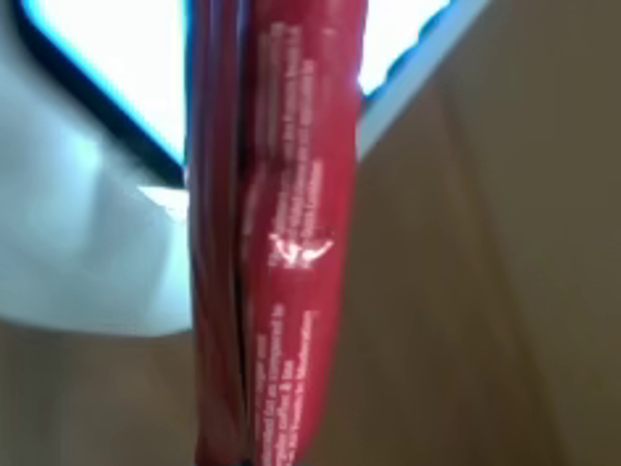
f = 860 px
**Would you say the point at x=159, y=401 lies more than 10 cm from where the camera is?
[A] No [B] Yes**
B

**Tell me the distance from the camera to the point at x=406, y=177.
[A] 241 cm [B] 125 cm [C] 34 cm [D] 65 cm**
C

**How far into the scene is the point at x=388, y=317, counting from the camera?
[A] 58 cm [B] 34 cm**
B

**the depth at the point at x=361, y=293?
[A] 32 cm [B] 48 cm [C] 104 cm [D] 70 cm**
A

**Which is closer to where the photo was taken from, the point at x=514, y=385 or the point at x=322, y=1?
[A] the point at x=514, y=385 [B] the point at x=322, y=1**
B

